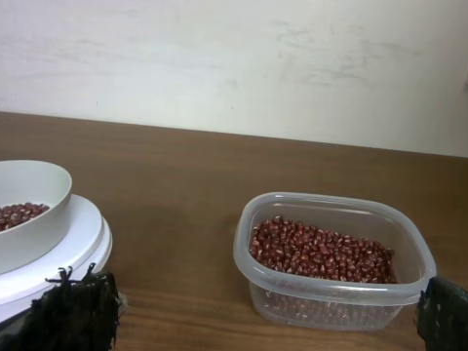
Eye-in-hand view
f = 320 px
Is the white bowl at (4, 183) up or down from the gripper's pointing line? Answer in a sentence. Shift down.
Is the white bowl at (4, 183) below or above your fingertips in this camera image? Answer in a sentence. The white bowl at (4, 183) appears above the fingertips in the camera image.
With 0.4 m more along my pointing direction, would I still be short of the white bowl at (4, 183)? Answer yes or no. No.
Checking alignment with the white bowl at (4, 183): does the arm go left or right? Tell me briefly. Left, judging by the image.
